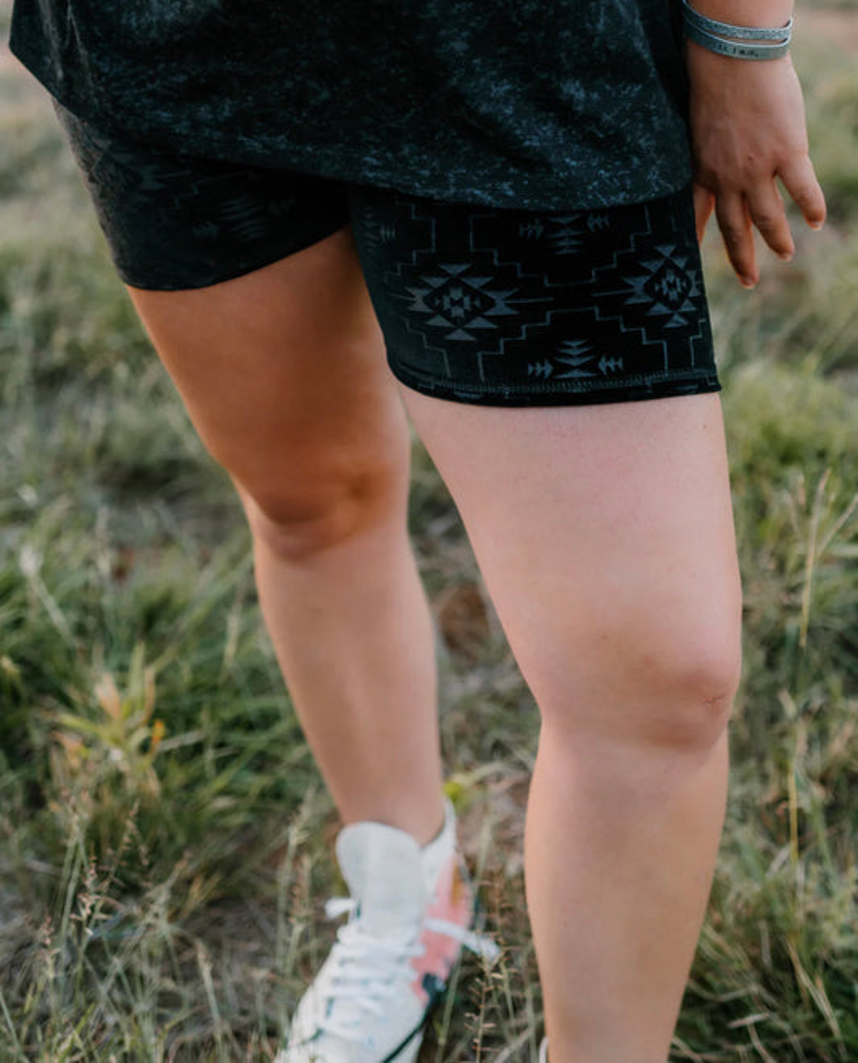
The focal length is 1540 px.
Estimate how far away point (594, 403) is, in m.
0.961
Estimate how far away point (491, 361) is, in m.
0.968
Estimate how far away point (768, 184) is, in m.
1.057
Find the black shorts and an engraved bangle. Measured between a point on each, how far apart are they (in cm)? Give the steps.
Black shorts: pixel (433, 274), depth ≈ 97.3 cm
Engraved bangle: pixel (734, 45), depth ≈ 99.8 cm
Offset across the image ≈ 24.7 cm
Depth offset = 99.8 - 97.3 = 2.5 cm
Total distance = √(offset across the image² + depth offset²) = √(24.7² + 2.5²) = 24.8 cm
